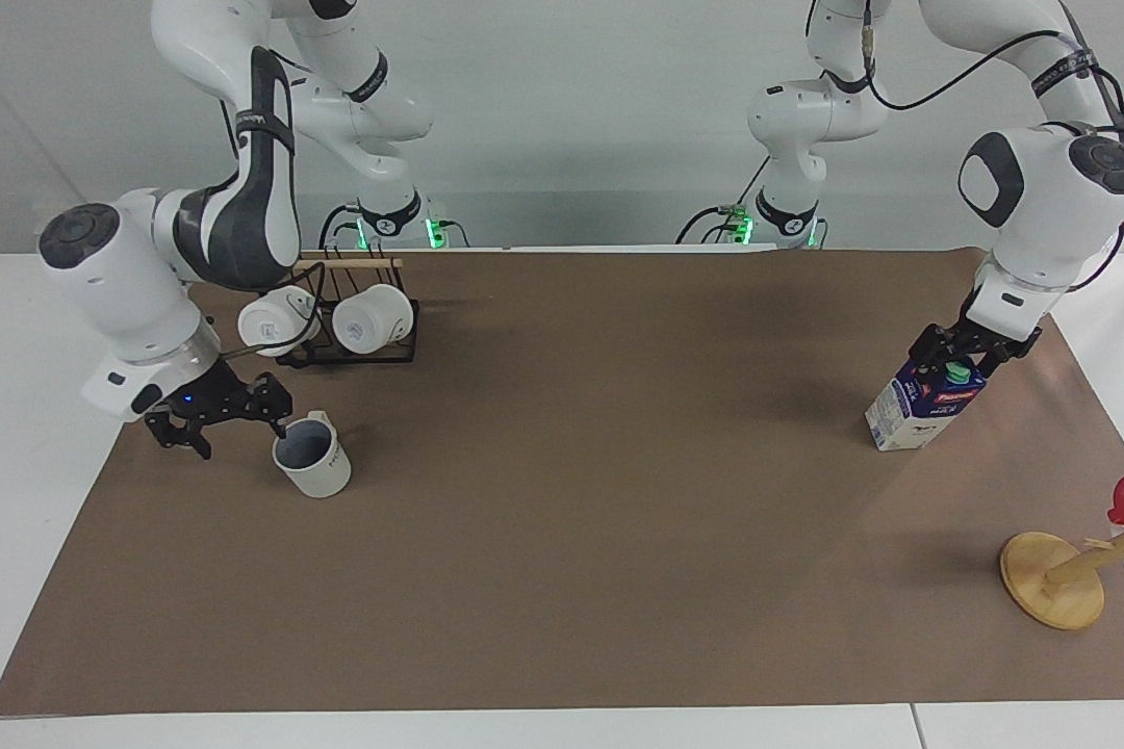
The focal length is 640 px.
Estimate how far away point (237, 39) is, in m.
0.66
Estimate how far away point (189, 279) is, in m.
0.66
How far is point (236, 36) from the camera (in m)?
0.66
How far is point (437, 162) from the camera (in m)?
1.79
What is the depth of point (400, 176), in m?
1.22
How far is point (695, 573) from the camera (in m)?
0.88
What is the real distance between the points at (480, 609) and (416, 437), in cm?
29.0
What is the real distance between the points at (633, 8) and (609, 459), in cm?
109.3
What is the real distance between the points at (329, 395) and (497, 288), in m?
0.35
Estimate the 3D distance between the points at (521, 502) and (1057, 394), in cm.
90.8
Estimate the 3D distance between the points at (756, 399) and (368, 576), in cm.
64.6
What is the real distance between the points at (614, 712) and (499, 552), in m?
0.26
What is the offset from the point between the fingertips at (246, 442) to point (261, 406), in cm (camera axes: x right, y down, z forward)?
4.0, -4.9, -3.9
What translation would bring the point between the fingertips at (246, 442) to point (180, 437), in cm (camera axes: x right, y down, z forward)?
-4.9, -1.2, -5.6
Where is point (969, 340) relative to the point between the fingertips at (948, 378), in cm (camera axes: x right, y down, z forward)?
-2.1, -4.7, -8.3
